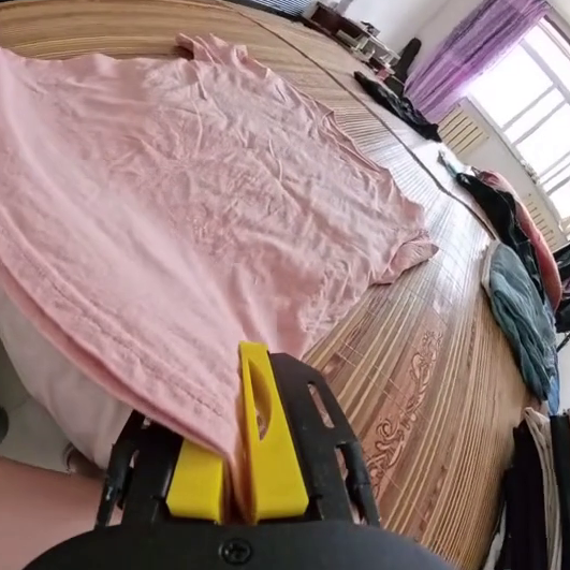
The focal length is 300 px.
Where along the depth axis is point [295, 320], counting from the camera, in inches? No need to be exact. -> 13 in
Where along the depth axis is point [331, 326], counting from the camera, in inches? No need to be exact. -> 15 in
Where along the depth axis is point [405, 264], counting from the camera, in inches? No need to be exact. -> 21 in
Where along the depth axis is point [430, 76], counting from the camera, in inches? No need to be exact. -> 138 in
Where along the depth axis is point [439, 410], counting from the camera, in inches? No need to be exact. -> 14 in
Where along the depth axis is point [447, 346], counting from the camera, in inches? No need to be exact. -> 18 in
